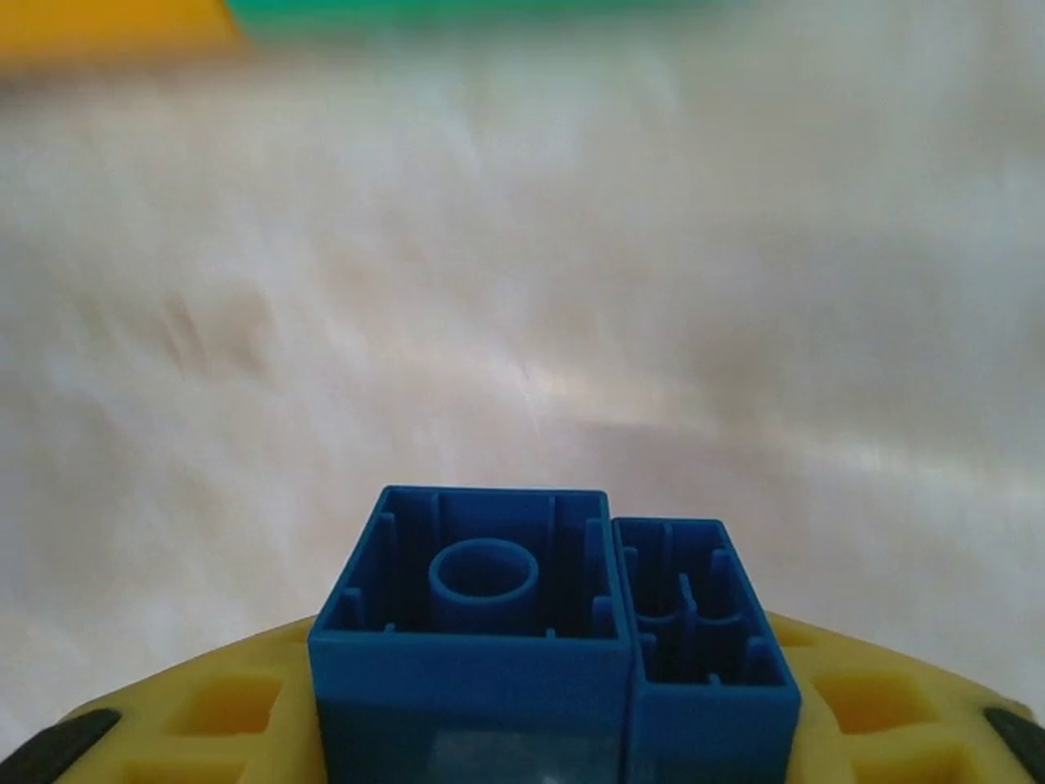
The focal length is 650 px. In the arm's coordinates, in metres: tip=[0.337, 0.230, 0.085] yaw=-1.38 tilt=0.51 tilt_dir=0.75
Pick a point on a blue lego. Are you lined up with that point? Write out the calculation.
Blue lego: pixel (475, 642)
Going straight down, the gripper lands at: (527, 641)
Gap right in the image: about 0.005 m (as if seen from straight overhead; perspective puts the point's pixel left of the landing spot)
Gap up in the image: about 0.013 m
Image right, in the arm's axes = (cos(yaw), sin(yaw)) = (cos(-1.38), sin(-1.38)) = (0.190, -0.982)
Image up, in the arm's axes = (-sin(yaw), cos(yaw)) = (0.982, 0.190)
Move = gap right * image right + gap up * image up = 0.005 * (0.190, -0.982) + 0.013 * (0.982, 0.190) = (0.014, -0.002) m
New position = tip + move = (0.337, 0.230) + (0.014, -0.002) = (0.351, 0.228) m
Distance to move = sqrt(0.014^2 + (-0.002)^2) = 0.014 m
Lined up (within 0.02 m)? 0.014 < 0.02, so yes
